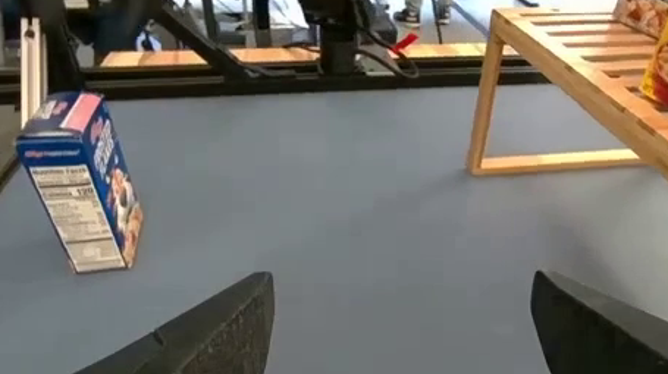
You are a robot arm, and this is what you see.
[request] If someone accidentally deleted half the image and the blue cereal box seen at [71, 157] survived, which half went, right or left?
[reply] right
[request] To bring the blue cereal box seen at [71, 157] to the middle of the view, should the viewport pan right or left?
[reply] left
